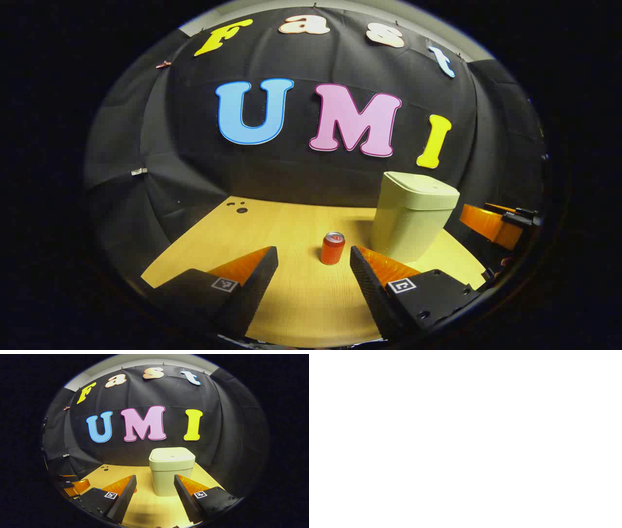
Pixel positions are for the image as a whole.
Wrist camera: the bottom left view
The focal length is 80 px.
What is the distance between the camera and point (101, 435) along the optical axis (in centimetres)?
59.4

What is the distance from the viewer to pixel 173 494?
1.038ft

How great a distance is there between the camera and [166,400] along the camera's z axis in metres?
0.517

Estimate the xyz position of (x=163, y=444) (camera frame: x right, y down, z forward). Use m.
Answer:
(0.080, 0.011, 0.652)

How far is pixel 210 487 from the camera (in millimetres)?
314

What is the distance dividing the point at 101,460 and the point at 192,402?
1199 mm

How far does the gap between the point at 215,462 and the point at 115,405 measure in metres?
1.197

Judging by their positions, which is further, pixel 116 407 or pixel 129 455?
pixel 129 455

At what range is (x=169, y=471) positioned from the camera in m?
0.285

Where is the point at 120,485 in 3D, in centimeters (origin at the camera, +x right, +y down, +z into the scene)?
(-5.3, 7.4, 9.6)

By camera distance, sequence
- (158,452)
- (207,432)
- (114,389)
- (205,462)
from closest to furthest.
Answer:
(158,452), (114,389), (207,432), (205,462)

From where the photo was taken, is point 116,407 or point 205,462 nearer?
point 116,407

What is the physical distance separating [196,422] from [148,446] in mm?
476

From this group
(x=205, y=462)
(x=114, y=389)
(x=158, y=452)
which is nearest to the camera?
(x=158, y=452)

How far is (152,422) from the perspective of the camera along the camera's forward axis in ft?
1.888

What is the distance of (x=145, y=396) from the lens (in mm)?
506

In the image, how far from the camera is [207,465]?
722 mm

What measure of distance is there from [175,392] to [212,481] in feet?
2.678

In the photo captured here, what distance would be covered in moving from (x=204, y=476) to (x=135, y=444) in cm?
63.7

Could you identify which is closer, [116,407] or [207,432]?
[116,407]

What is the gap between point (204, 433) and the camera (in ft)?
1.964

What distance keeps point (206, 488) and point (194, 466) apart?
0.664m

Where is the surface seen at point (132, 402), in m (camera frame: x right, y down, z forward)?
(-0.175, -0.366, 0.521)
